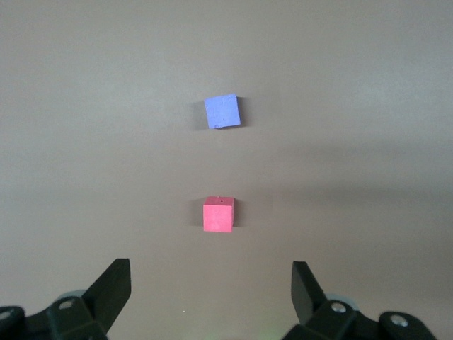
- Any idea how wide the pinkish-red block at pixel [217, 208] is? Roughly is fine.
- 62 mm
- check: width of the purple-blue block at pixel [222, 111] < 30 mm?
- No
